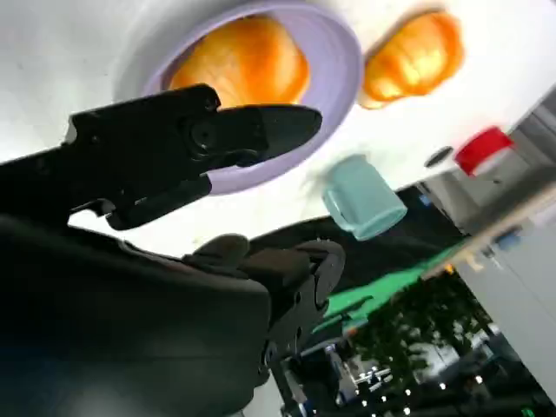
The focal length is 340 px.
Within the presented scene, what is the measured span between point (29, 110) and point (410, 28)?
302 mm

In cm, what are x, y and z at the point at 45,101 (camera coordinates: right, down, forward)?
(-14.5, -6.9, 21.0)

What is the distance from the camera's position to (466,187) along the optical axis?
2.003 m

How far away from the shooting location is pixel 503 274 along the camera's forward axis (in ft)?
6.983

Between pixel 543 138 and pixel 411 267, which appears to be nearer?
pixel 411 267

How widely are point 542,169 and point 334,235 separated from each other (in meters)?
1.483

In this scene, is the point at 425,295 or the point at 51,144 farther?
the point at 425,295

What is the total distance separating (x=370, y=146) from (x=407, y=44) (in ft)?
0.612

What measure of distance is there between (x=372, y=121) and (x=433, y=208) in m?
0.711

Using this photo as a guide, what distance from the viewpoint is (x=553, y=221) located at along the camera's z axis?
1.863m

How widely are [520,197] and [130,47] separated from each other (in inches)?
83.67

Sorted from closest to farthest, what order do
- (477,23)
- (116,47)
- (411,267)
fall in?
1. (116,47)
2. (477,23)
3. (411,267)

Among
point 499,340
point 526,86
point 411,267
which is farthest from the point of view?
point 499,340

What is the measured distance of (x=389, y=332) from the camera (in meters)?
3.799

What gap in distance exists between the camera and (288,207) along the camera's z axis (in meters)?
0.523

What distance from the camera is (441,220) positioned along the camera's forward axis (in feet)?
3.316

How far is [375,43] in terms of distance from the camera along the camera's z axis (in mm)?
309

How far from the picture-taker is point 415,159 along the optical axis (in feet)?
1.937

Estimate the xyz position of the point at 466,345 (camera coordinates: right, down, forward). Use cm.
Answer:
(187.1, 132.8, 334.4)

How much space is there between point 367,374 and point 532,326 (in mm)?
2395

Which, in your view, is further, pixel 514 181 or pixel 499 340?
pixel 499 340

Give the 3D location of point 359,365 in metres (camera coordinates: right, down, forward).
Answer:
(0.972, 1.848, 4.068)

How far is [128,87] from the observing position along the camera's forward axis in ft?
0.744
